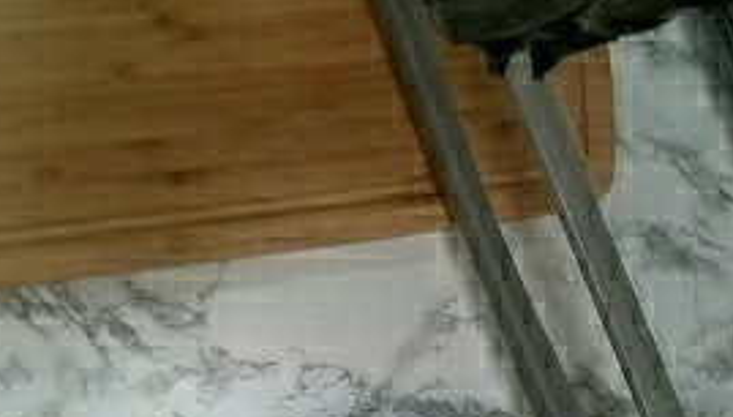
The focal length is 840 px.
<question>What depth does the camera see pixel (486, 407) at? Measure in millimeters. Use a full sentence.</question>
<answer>Pixel (486, 407) has a depth from the camera of 399 millimeters.</answer>
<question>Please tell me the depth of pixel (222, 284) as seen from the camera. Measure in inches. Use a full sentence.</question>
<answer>Pixel (222, 284) lies at roughly 14.9 inches from the camera.</answer>
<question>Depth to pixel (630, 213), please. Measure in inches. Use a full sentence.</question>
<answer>Seen from the camera, pixel (630, 213) lies at a depth of 17.2 inches.</answer>
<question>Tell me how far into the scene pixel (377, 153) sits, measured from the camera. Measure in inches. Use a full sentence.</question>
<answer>Relative to the camera, pixel (377, 153) sits at a depth of 15.3 inches.</answer>
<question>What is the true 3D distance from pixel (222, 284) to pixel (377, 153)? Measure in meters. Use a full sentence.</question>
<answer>In the real scene, pixel (222, 284) and pixel (377, 153) are separated by 0.093 meters, point to point.</answer>
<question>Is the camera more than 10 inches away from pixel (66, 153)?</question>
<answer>yes</answer>
